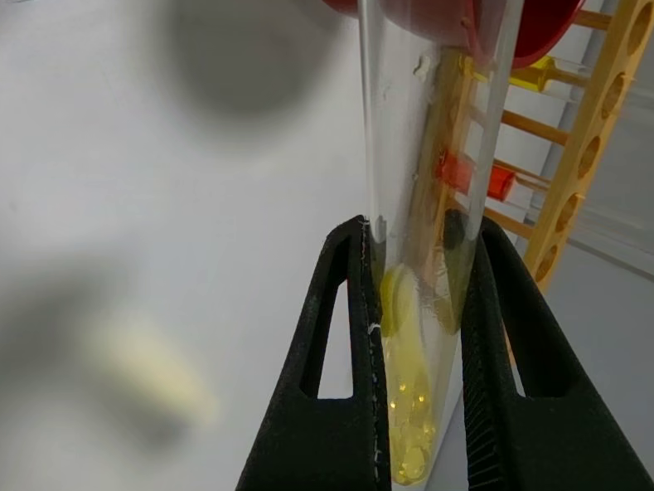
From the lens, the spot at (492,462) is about 0.083 m away.
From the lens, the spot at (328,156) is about 0.251 m away.
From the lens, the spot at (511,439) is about 0.080 m away.
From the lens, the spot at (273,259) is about 0.254 m away.
